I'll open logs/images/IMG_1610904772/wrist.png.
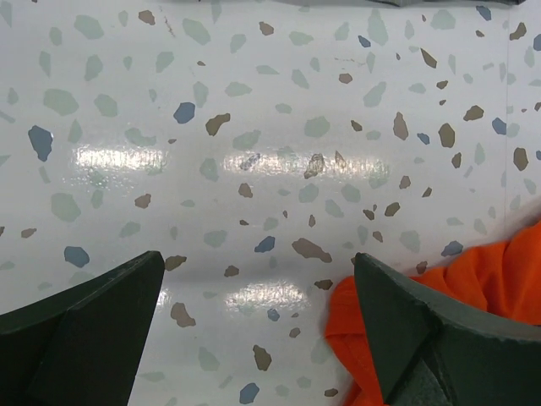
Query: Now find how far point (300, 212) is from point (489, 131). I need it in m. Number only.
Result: 0.170
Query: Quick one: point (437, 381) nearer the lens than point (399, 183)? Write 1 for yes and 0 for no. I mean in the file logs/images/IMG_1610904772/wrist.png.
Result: 1
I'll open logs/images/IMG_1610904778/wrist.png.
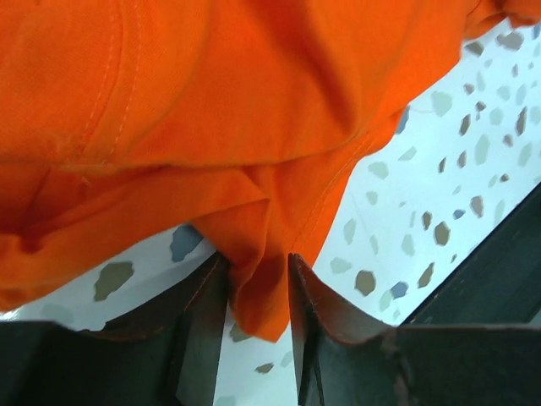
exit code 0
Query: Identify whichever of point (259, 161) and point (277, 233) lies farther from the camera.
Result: point (277, 233)
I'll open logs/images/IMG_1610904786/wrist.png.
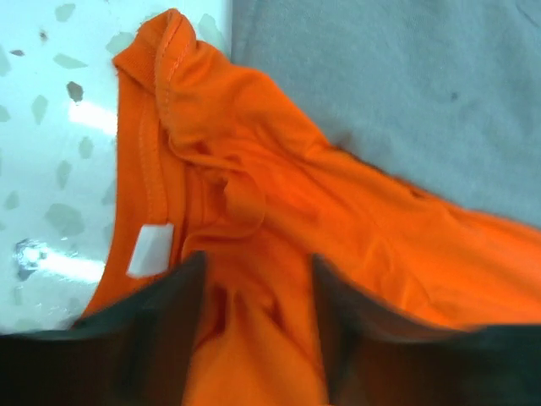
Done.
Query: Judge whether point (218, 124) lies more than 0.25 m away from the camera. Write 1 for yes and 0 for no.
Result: 0
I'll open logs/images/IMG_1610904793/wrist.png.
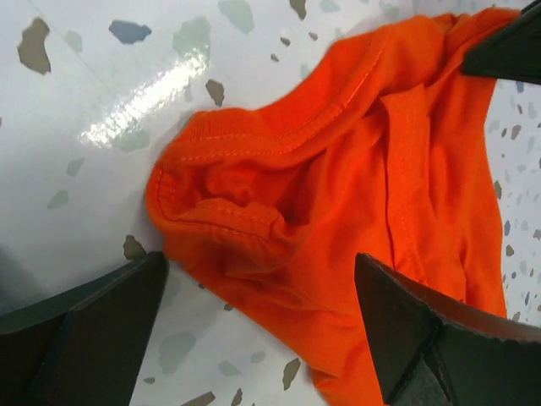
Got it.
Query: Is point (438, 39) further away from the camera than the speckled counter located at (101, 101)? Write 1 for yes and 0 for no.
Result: 1
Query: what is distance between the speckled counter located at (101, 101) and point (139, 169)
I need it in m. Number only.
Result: 0.031
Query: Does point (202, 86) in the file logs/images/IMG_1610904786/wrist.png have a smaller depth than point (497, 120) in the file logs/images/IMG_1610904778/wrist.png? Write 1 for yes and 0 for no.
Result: 1
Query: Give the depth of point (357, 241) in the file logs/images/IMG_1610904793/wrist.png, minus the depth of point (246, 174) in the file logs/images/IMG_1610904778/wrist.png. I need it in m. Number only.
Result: 0.062
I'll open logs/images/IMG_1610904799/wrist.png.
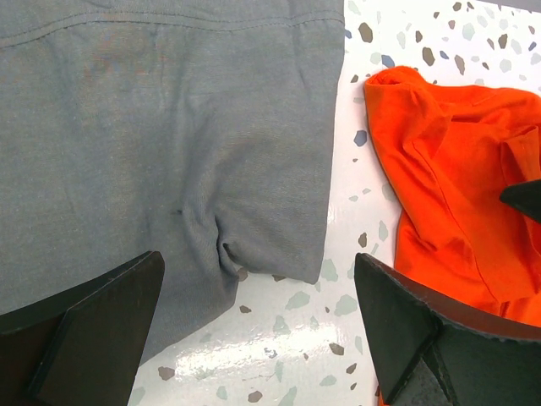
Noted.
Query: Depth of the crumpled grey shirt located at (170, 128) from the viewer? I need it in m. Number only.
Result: 0.214
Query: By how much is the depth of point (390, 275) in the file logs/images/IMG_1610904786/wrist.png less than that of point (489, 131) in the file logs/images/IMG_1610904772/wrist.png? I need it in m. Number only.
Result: 0.045
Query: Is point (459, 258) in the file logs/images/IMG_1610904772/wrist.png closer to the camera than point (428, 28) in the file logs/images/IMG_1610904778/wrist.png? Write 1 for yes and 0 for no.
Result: 0
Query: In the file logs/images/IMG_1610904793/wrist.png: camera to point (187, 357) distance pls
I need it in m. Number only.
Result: 0.163
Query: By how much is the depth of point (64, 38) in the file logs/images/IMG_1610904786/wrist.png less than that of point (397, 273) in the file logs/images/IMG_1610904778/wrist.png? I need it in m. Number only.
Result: 0.041
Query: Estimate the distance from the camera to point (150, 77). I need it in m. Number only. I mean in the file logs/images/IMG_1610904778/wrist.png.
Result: 0.086
